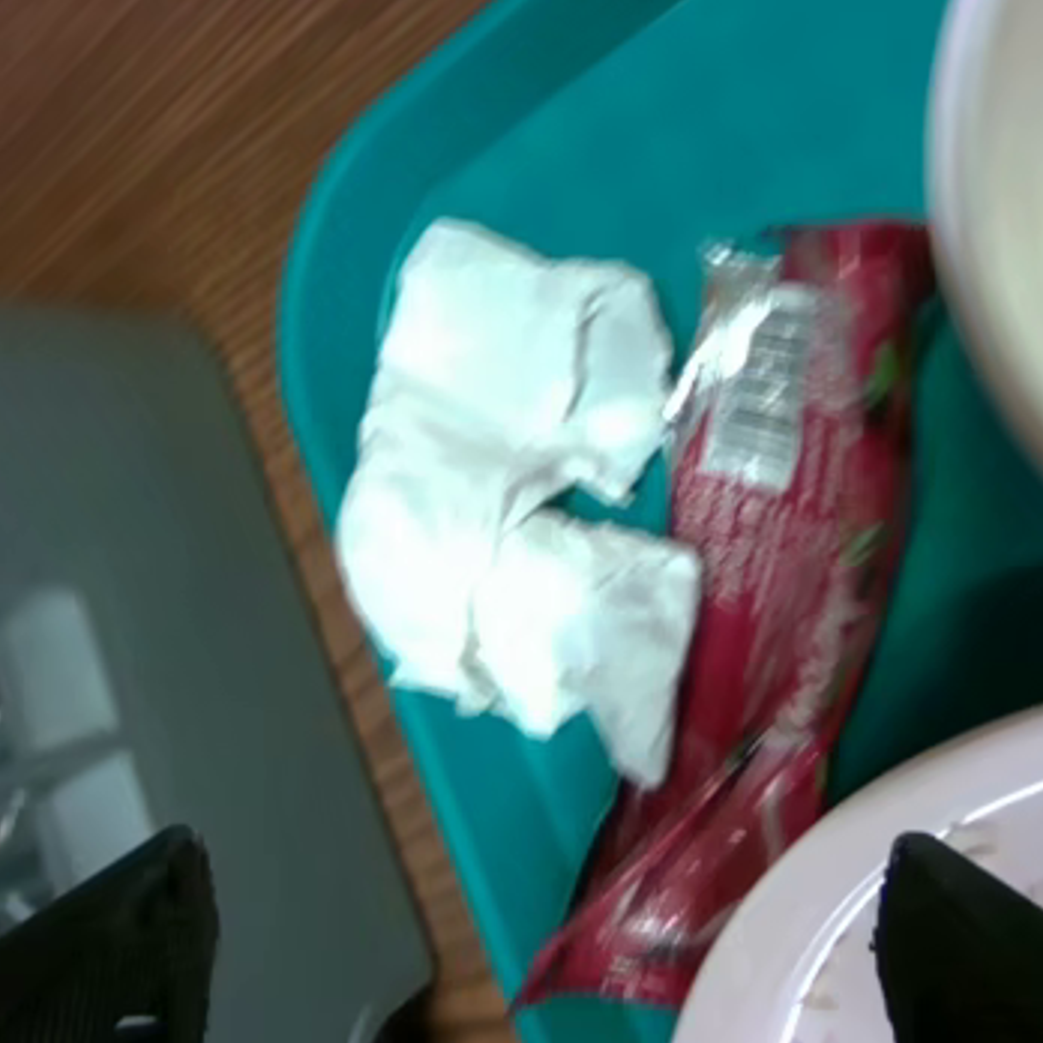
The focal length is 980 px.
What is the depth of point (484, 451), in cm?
17.9
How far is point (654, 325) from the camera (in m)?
0.175
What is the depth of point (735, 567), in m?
0.157
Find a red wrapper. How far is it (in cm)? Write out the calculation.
Position in the image: (795, 439)
Opposite edges: (648, 1002), (855, 226)
Apparent span = sqrt((855 - 648)**2 + (1002 - 226)**2) = 803 px
True span ~ 13.2 cm
Depth = focal length * true span / apparent span = 980 * 13.2 / 803 = 16.1 cm
